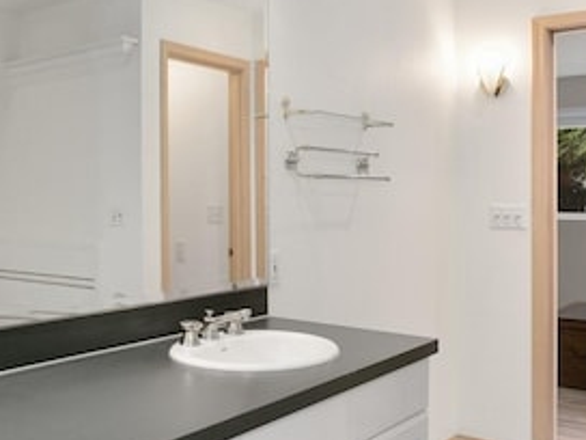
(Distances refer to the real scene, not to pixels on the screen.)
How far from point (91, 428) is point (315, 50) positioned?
2004 mm

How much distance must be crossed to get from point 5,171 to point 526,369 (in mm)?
2998

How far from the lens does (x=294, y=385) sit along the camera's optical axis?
5.65ft

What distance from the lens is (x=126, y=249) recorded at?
6.72 feet

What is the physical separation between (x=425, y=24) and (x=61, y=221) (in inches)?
98.8

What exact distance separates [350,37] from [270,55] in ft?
2.02

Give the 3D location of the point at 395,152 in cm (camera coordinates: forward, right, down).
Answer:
(355, 44, -31)

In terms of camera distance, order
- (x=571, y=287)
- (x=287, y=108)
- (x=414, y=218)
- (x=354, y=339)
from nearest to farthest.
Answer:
(x=354, y=339) < (x=287, y=108) < (x=414, y=218) < (x=571, y=287)

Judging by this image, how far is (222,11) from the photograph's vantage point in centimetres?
244

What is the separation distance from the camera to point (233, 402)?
1552 mm

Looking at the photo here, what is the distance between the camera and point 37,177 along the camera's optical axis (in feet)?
5.83

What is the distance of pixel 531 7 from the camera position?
12.9ft

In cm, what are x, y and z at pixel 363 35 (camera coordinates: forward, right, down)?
(330, 28, -78)

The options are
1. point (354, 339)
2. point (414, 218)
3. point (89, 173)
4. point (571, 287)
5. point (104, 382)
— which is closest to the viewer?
point (104, 382)

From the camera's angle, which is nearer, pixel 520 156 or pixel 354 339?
pixel 354 339

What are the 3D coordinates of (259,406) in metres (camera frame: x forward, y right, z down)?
(1.54, -0.07, 0.37)

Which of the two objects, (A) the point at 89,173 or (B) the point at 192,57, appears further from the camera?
(B) the point at 192,57

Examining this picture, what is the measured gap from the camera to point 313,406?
1.75m

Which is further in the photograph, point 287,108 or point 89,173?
point 287,108

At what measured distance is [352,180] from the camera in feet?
10.5

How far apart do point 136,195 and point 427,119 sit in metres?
2.10

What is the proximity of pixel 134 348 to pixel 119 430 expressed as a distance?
736 mm

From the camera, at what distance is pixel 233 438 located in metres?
1.48
